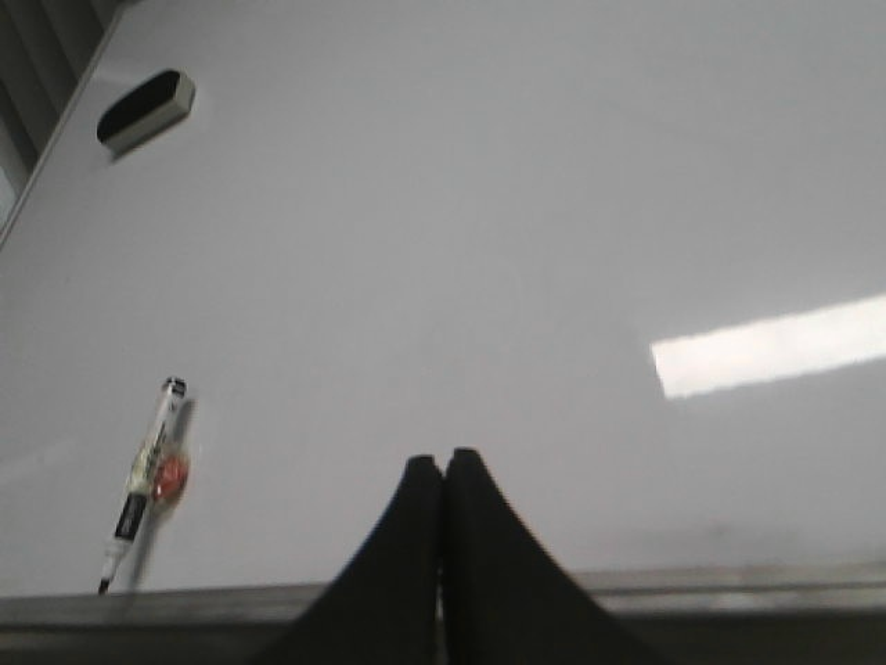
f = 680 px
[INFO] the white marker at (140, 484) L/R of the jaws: left
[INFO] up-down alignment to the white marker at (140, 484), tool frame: 170 millimetres down
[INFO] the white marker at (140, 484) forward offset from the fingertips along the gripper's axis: 259 millimetres
